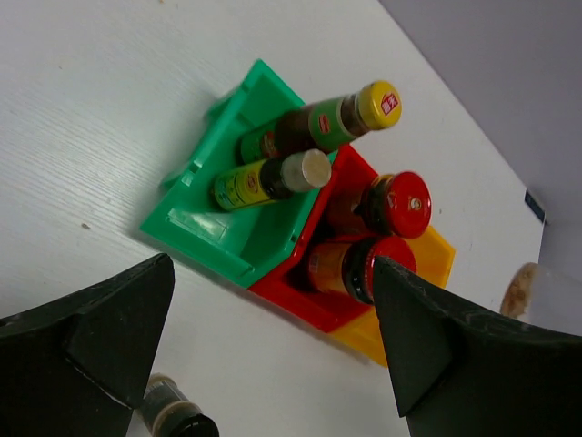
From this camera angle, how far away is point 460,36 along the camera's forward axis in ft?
1.796

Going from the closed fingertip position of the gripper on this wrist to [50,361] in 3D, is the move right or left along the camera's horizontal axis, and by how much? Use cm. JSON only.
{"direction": "left", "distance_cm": 4.3}

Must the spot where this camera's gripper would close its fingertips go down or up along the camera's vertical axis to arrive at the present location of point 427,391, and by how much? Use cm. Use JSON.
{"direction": "down", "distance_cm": 2.6}

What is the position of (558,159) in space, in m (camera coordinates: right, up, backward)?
(0.542, 0.123, -0.696)

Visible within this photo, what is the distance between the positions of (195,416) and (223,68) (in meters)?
0.336

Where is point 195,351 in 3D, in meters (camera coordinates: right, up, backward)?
(-0.089, -0.130, -0.355)

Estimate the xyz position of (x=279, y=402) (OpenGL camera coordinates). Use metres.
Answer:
(-0.005, -0.207, -0.407)

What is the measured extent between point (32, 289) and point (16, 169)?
0.317ft

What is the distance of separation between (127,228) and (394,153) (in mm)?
395

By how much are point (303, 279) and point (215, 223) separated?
0.369ft

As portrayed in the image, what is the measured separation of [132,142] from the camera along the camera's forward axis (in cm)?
33.2

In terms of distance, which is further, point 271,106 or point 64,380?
point 271,106

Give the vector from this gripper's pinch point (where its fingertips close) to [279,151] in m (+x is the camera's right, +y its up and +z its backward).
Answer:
(0.001, 0.080, -0.172)

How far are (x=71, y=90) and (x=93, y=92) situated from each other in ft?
0.056

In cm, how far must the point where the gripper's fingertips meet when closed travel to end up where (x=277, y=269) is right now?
19.4

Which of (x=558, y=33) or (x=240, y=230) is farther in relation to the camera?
(x=558, y=33)

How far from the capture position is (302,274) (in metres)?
0.393

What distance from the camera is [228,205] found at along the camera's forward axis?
34.7cm

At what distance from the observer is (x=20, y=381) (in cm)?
6.5

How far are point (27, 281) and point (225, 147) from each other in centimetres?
21.6

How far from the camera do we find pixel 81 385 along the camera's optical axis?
8.4 centimetres

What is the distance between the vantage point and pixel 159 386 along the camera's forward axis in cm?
30.9

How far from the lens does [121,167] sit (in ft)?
1.068

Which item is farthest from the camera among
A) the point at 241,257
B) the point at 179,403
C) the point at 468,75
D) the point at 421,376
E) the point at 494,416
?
the point at 468,75

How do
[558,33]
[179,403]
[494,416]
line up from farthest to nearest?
[558,33]
[179,403]
[494,416]

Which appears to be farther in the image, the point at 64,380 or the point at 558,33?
the point at 558,33

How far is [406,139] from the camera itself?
562mm
